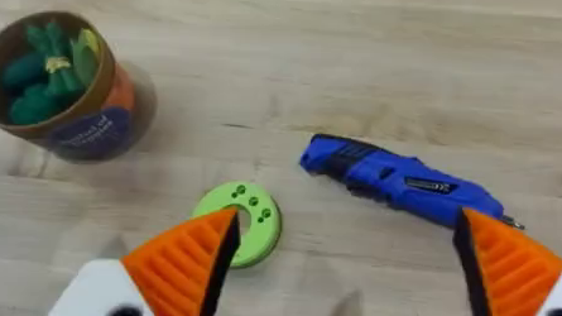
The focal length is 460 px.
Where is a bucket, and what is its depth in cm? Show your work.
Position in the image: (87, 132)
Endpoints: (34, 141), (88, 22)
Size in the image = sqrt((88 - 34)^2 + (141 - 22)^2) = 131 px
Actual size ≈ 12.9 cm
Distance from the camera = focal length * actual size / size in the image = 460 * 12.9 / 131 = 45.3 cm
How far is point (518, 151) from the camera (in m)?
0.48
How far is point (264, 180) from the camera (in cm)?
49.2
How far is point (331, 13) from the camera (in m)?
0.56
